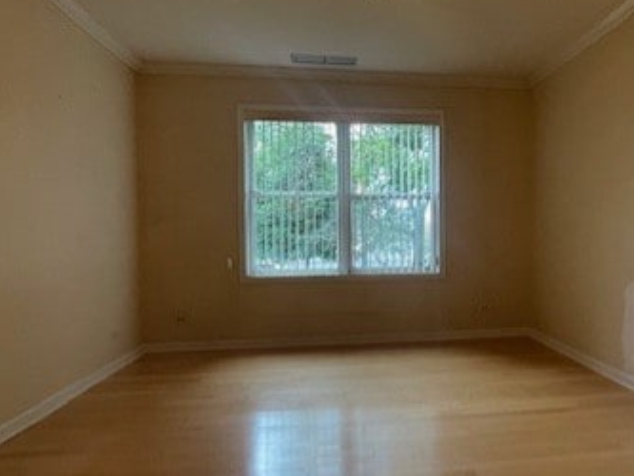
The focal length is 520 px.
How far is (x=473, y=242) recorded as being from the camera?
539 centimetres

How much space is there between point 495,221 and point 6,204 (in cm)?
420

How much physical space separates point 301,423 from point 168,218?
9.40 feet

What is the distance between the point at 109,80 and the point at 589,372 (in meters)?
4.71

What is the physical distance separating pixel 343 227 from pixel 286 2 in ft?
7.70

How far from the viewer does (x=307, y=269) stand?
5527 millimetres

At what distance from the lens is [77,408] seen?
151 inches

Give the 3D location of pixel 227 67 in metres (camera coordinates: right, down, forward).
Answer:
(-0.81, -1.66, 5.36)

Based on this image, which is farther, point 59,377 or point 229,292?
point 229,292

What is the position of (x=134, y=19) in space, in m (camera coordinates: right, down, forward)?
(-1.33, -1.65, 4.30)

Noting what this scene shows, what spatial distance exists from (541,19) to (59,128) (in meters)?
3.57

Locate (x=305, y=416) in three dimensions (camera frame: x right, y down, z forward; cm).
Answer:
(-5, 115, 339)

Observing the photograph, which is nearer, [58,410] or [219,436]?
[219,436]

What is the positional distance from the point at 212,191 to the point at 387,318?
219 centimetres

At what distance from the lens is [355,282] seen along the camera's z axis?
17.9 ft

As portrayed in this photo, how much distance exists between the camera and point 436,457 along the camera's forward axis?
2.60 metres

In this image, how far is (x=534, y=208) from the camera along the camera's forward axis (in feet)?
17.4

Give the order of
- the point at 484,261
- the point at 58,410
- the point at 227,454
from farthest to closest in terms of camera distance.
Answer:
the point at 484,261 > the point at 58,410 > the point at 227,454

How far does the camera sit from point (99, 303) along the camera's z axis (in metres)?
4.56

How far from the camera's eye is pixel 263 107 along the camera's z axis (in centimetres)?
543

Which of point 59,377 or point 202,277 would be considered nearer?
point 59,377

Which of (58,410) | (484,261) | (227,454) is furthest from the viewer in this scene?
(484,261)

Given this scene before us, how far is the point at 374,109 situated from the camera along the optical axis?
17.7ft
